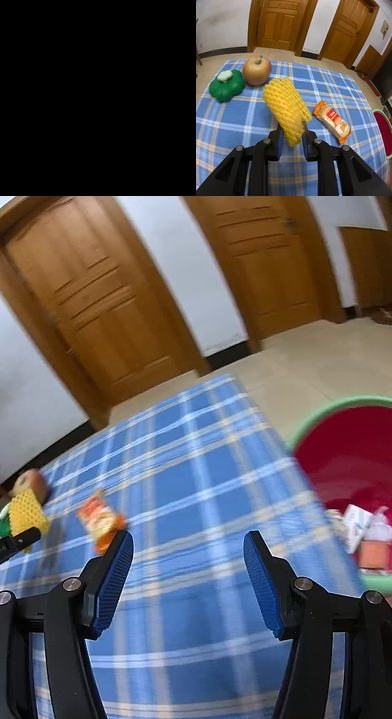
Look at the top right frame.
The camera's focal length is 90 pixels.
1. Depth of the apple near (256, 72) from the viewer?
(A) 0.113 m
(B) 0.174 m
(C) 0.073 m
B
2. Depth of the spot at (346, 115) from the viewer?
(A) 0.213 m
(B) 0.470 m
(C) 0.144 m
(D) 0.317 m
A
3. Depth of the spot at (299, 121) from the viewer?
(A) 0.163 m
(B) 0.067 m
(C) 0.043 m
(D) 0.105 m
D
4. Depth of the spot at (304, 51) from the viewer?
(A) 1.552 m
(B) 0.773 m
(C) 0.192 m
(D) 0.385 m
A
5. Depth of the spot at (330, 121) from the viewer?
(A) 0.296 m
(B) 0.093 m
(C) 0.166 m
C
